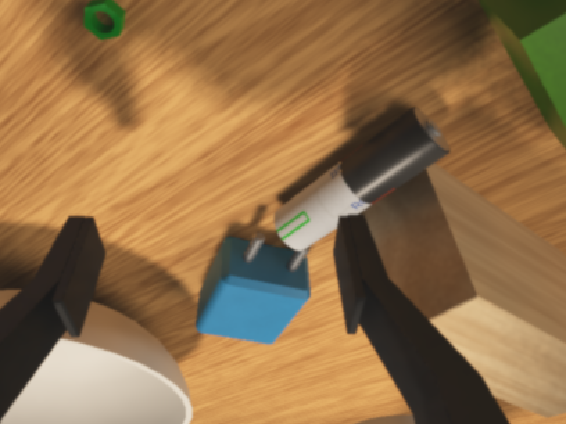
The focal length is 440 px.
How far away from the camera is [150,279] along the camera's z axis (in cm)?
21.3

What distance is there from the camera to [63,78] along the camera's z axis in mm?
129

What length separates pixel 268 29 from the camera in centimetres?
12.0

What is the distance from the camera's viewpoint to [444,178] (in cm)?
15.8

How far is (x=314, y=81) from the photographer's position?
13.3 centimetres

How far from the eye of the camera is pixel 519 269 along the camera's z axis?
0.503ft

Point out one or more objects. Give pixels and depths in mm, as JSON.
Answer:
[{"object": "nut", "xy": [97, 24], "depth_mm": 114}, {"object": "plug", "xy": [253, 290], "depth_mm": 178}, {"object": "battery", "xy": [362, 178], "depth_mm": 144}, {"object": "bowl", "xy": [60, 394], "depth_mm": 280}, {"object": "block", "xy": [500, 295], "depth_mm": 130}]
